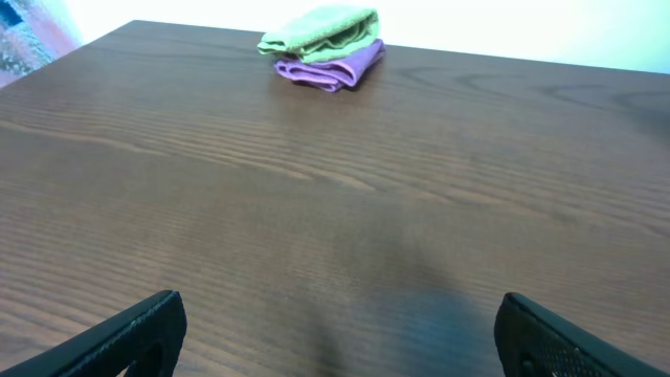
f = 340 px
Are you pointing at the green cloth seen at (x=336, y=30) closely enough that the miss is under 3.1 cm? no
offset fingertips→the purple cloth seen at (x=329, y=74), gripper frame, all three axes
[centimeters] 1.1 cm to the left, 1.2 cm up and 38.9 cm forward
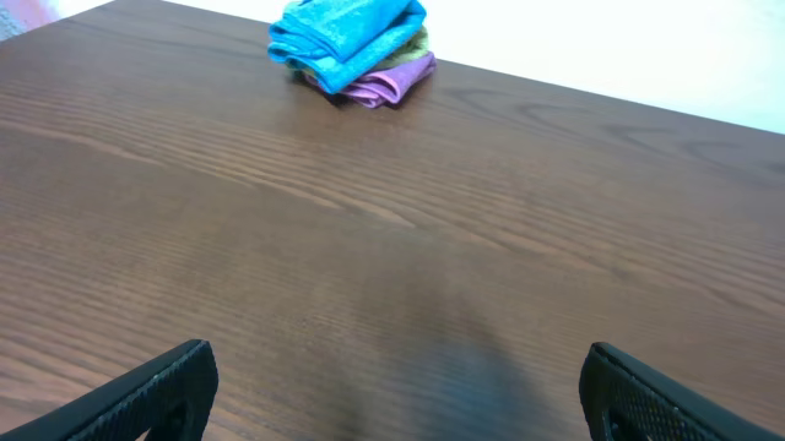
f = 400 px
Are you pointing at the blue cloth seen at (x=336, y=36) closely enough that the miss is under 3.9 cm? no
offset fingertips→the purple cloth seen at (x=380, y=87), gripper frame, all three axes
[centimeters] 1.6 cm to the left, 1.2 cm up and 38.9 cm forward
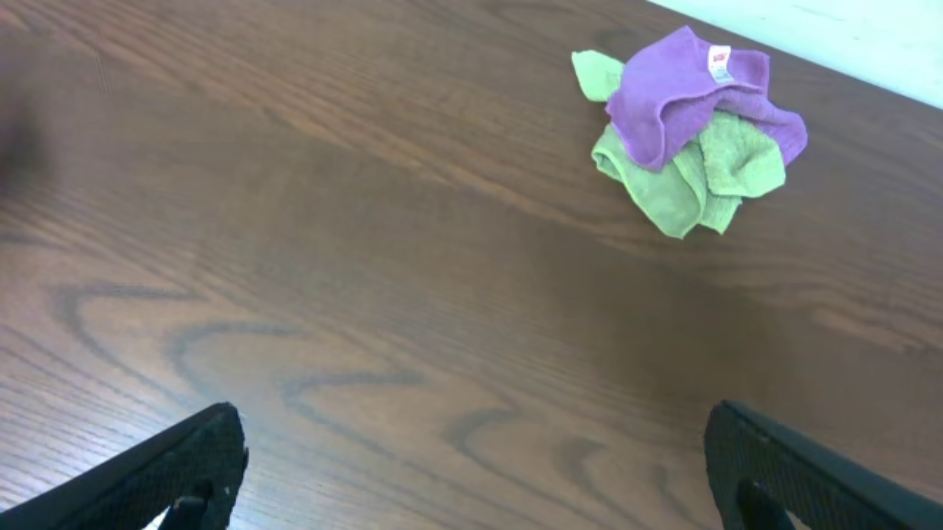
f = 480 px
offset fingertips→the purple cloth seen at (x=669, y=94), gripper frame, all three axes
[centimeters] 18.1 cm to the right, 3.1 cm up and 38.5 cm forward
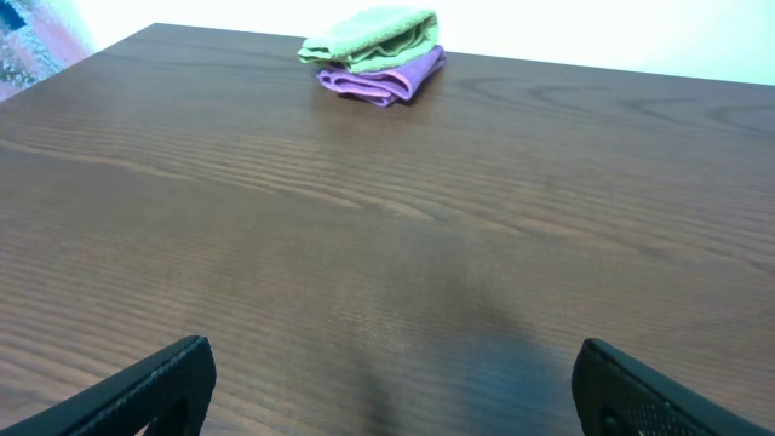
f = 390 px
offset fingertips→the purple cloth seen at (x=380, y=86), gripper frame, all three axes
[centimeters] 1.1 cm to the left, 1.2 cm up and 38.9 cm forward
